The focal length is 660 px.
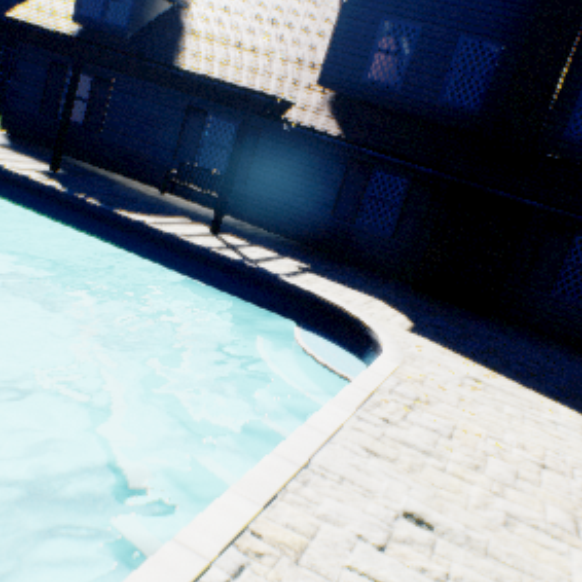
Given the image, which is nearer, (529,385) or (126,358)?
(529,385)

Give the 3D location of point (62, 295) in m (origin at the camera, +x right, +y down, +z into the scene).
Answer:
(-5.08, 0.08, 14.54)

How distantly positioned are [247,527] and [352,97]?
14.0 meters

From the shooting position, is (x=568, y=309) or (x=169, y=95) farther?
(x=169, y=95)

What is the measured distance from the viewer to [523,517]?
619cm

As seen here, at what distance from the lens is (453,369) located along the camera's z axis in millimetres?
10375

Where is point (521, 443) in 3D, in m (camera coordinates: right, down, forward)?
(2.80, 1.84, 8.10)

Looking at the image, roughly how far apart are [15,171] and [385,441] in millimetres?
11428

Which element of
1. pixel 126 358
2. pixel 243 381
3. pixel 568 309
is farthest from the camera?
pixel 568 309

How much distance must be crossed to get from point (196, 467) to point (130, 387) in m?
2.86

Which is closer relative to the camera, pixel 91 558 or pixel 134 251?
pixel 91 558

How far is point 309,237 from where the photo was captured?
17.6 m

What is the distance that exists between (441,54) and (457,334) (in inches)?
285

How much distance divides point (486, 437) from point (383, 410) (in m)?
1.32

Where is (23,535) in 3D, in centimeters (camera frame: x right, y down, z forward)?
(-306, 280, 751)

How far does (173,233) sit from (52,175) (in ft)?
14.6

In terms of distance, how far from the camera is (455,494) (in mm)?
6198

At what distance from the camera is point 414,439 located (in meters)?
7.16

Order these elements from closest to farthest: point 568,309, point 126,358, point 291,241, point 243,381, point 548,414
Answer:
1. point 548,414
2. point 243,381
3. point 126,358
4. point 568,309
5. point 291,241

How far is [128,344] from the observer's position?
1328cm

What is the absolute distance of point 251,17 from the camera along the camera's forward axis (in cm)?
2005

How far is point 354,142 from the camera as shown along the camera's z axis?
15.7 metres

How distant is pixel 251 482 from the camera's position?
5174mm
